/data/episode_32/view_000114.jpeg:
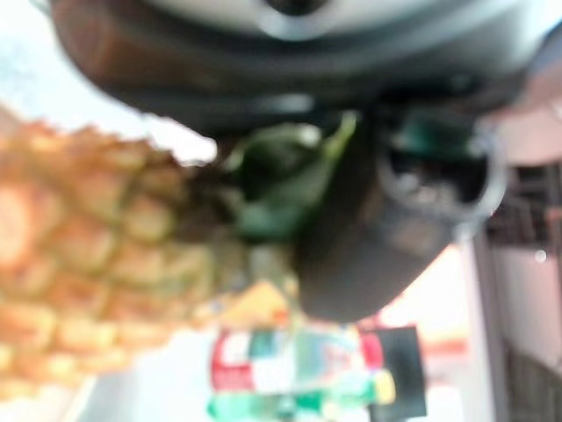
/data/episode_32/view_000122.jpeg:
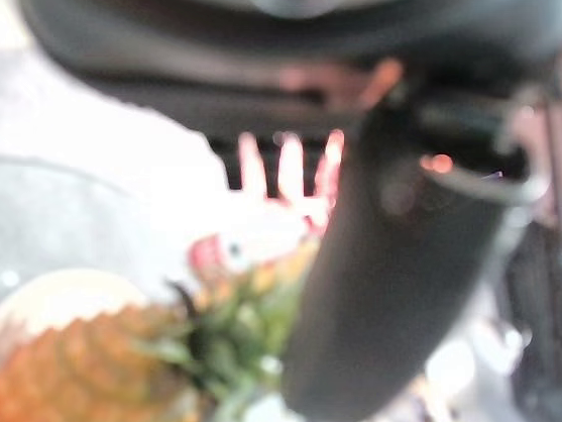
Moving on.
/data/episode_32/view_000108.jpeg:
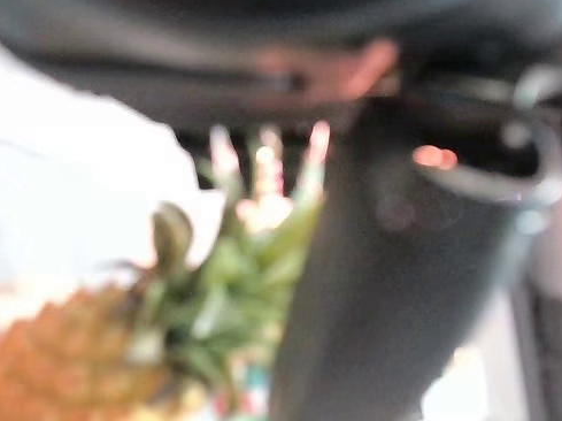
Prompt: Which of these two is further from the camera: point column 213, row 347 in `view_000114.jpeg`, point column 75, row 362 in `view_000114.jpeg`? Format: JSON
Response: {"result": "point column 213, row 347 in `view_000114.jpeg`"}

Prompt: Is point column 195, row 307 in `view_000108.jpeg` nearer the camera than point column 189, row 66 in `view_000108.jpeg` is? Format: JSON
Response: {"result": false}

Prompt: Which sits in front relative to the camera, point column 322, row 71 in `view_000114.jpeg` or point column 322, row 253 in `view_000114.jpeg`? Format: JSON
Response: {"result": "point column 322, row 71 in `view_000114.jpeg`"}

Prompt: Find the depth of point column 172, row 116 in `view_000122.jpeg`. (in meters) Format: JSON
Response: {"result_m": 0.067}

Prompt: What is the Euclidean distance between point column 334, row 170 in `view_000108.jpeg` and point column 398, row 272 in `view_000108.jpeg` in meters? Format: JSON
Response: {"result_m": 0.022}

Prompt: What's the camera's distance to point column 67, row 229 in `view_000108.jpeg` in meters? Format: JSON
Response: {"result_m": 0.732}

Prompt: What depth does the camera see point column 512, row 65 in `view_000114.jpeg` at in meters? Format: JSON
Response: {"result_m": 0.048}

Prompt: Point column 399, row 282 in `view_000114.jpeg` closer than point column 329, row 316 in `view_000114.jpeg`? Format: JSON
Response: {"result": true}

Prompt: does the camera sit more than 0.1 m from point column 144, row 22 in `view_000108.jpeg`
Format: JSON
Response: {"result": false}

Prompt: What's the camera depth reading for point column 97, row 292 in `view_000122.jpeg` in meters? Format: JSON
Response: {"result_m": 0.247}

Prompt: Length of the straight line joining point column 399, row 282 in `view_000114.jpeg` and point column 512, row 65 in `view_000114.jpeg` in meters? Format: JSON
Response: {"result_m": 0.051}

